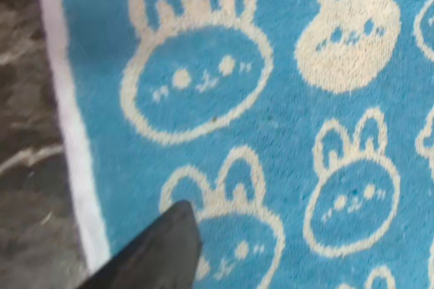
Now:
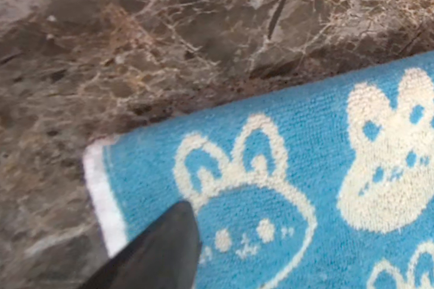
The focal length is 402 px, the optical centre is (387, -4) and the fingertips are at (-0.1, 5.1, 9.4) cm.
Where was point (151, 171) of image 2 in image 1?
out of view
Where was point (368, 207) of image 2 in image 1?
[324, 65]
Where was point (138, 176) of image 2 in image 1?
out of view
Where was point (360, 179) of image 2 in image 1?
[320, 34]
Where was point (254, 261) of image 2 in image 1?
[211, 92]
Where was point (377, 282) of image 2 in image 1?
[325, 138]
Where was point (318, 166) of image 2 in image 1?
[283, 12]
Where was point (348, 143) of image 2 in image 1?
out of view
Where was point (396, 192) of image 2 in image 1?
[350, 56]
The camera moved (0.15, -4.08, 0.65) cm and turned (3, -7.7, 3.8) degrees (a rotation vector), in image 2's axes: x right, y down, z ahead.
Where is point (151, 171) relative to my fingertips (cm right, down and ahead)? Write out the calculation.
Same point in image 1: out of view, so can't triangulate
Estimated depth ~ 13.1 cm
Right of the camera ~ -7.7 cm
Down from the camera ~ 5.3 cm
Offset = (right, down, depth) - fingertips = (-7.7, 5.3, 13.1) - (-0.1, 5.1, 9.4) = (-7.6, 0.2, 3.7) cm
Is that point where the fingertips would close? no
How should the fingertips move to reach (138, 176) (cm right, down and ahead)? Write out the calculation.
Same point in image 1: out of view, so can't triangulate
Estimated depth ~ 13.1 cm
Right of the camera ~ -8.1 cm
Down from the camera ~ 5.5 cm
Offset = (right, down, depth) - fingertips = (-8.1, 5.5, 13.1) - (-0.1, 5.1, 9.4) = (-8.0, 0.4, 3.7) cm
Is that point where the fingertips would close? no
